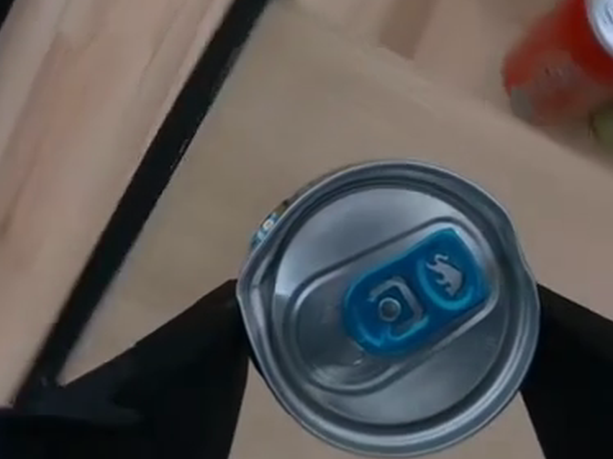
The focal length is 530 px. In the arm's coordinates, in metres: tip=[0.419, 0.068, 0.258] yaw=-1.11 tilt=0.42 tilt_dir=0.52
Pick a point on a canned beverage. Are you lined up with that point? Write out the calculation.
Canned beverage: pixel (387, 294)
Where the gripper would land: (380, 308)
Offset right in the picture ≈ 0.000 m
Offset up in the picture ≈ 0.004 m
Picture right, in the arm's axes = (cos(yaw), sin(yaw)) = (cos(-1.11), sin(-1.11)) = (0.445, -0.896)
Picture up, in the arm's axes = (-sin(yaw), cos(yaw)) = (0.896, 0.445)
Move = offset right * picture right + offset up * picture up = 0.000 * (0.445, -0.896) + 0.004 * (0.896, 0.445) = (0.004, 0.002) m
Target = tip + move = (0.419, 0.068) + (0.004, 0.002) = (0.423, 0.070) m
Distance to move = sqrt(0.004^2 + 0.002^2) = 0.004 m
Lined up (within 0.02 m)? 0.004 < 0.02, so yes
